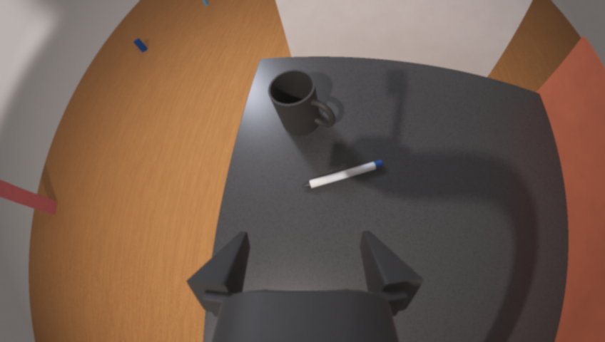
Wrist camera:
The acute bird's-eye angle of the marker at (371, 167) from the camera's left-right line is 14°.
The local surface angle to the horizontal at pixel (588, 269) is 90°.
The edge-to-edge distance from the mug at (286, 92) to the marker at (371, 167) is 0.072 m.
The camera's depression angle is 69°.
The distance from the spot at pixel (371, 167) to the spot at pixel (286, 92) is 0.186 m.
